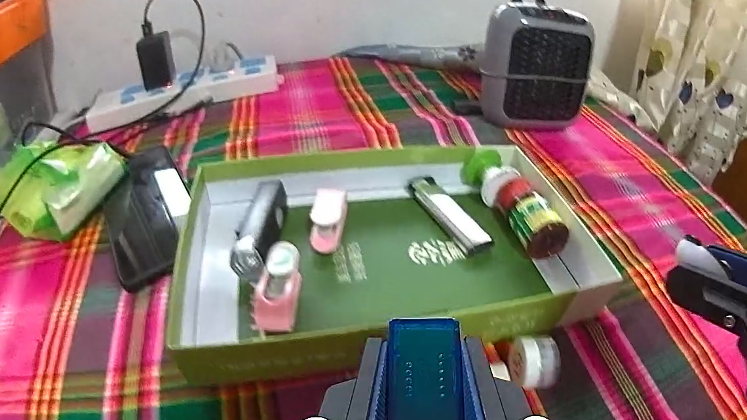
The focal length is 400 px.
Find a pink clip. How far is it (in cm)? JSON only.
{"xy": [327, 219], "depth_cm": 22.9}
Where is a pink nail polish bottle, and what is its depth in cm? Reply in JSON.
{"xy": [276, 290], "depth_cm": 19.3}
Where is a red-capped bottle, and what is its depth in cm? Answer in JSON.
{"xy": [529, 210], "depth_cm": 25.4}
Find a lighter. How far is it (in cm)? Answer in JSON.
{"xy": [450, 215], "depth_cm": 26.7}
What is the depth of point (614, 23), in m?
0.61
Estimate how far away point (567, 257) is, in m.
0.26
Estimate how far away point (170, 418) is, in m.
0.16
